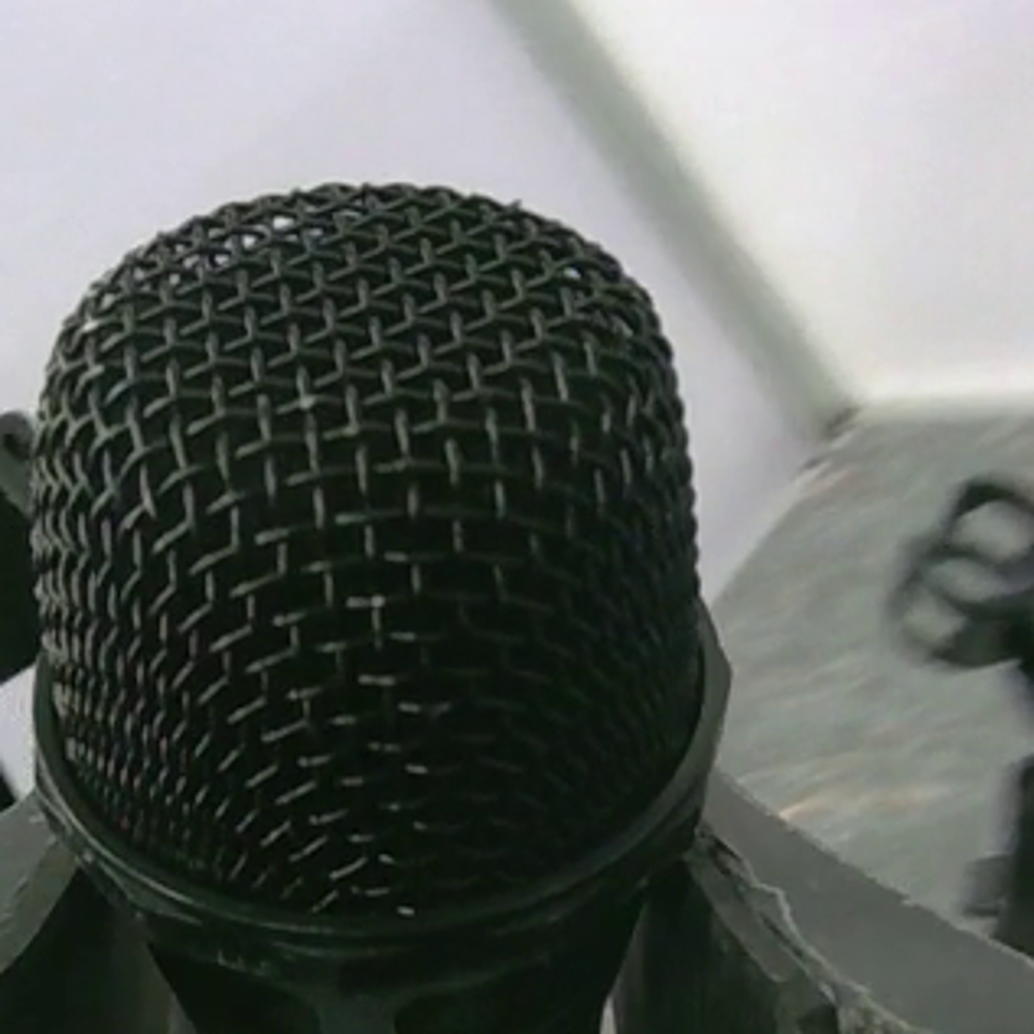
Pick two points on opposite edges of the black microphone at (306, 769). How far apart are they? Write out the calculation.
True size ≈ 4.7 cm
Endpoints: (41, 777), (709, 759)
Apparent size = √((709 − 41)² + (777 − 759)²) = 668 px
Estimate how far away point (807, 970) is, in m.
0.079
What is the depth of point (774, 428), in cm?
100.9
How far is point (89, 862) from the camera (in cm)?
9.6
